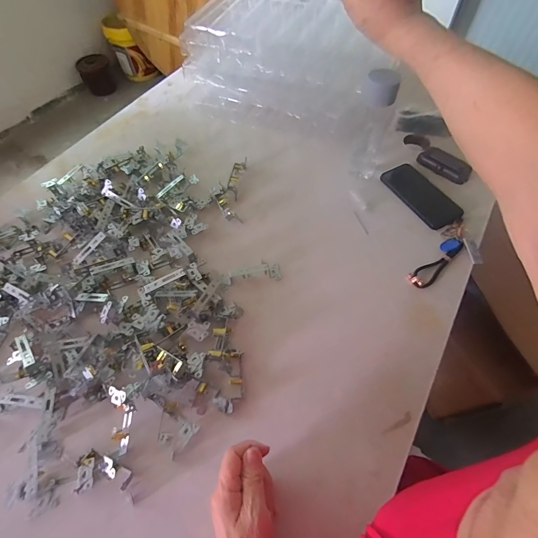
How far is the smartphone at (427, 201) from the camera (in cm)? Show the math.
Edges: (389, 170), (452, 224)
Physical span across the view ≈ 16.8 cm
Span in the image = √((452 - 389)² + (224 - 170)²) = 83 px
Focal length ≈ 320 px
Distance from the camera = focal length × physical span / span in the image = 320 × 16.8 / 83 = 64.8 cm
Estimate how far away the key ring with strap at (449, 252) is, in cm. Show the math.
Edges: (406, 278), (477, 246)
Physical span across the view ≈ 13.5 cm
Span in the image = √((477 - 406)² + (278 - 246)²) = 78 px
Distance from the camera = focal length × physical span / span in the image = 320 × 13.5 / 78 = 55.4 cm
